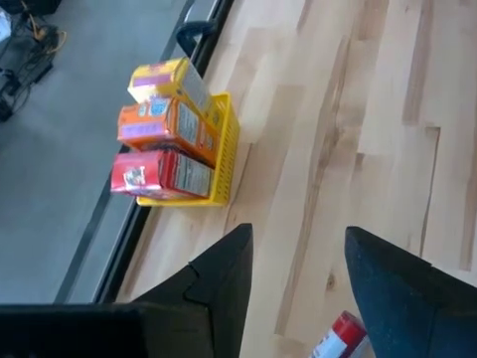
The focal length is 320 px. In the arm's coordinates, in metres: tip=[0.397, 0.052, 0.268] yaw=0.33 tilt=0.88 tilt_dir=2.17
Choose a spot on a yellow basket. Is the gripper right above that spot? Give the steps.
Yellow basket: pixel (224, 170)
Going straight down, the gripper lands at: (361, 314)
Error right in the image: about -0.143 m
Error up in the image: about 0.171 m
Image right, in the arm's axes = (cos(yaw), sin(yaw)) = (cos(0.33), sin(0.33)) = (0.946, 0.324)
Image up, in the arm's axes = (-sin(yaw), cos(yaw)) = (-0.324, 0.946)
Move = error right * image right + error up * image up = -0.143 * (0.946, 0.324) + 0.171 * (-0.324, 0.946) = (-0.191, 0.115) m
New position = tip + move = (0.397, 0.052) + (-0.191, 0.115) = (0.206, 0.167) m
Length of the move = sqrt((-0.191)^2 + 0.115^2) = 0.223 m
Lined up (within 0.02 m)? 0.223 >= 0.02, so no
